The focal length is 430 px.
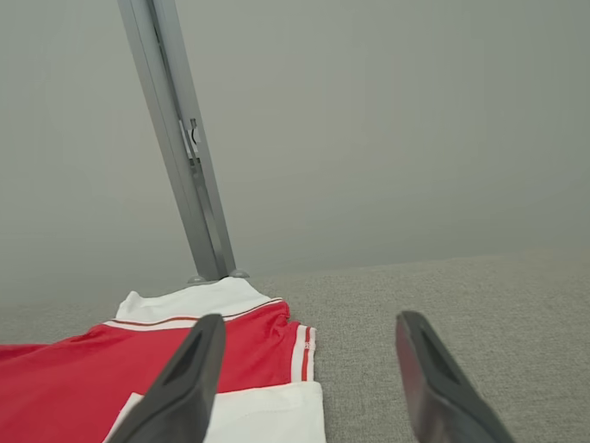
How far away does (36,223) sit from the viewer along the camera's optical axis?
29.31 inches

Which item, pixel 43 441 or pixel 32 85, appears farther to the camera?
pixel 32 85

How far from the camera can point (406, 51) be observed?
609 mm

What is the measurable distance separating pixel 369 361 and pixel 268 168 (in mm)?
453

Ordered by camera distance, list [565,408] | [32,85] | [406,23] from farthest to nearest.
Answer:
[32,85] → [406,23] → [565,408]

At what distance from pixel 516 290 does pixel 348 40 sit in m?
0.415

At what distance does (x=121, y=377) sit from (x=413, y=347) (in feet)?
0.844

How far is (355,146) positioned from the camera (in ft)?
2.164

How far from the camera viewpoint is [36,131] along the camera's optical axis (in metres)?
0.688

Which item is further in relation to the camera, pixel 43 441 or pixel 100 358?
pixel 100 358

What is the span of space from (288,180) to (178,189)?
180 millimetres

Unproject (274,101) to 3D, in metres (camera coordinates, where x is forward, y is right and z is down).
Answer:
(0.651, -0.029, -0.171)

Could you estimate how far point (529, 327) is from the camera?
29.7 cm

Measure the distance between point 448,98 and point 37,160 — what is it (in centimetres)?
63.5

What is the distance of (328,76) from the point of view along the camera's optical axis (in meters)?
0.631

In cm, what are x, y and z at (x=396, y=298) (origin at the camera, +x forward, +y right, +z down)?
(36.2, 8.9, 6.7)

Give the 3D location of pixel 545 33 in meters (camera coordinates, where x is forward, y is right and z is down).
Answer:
(0.580, 0.326, -0.243)

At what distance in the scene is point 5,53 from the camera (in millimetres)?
652

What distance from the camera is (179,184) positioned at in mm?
706

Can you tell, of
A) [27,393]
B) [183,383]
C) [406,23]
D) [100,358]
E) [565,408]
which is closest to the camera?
[183,383]

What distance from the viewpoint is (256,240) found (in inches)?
28.84

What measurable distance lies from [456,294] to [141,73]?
1.759 feet

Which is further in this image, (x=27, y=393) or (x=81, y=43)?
(x=81, y=43)
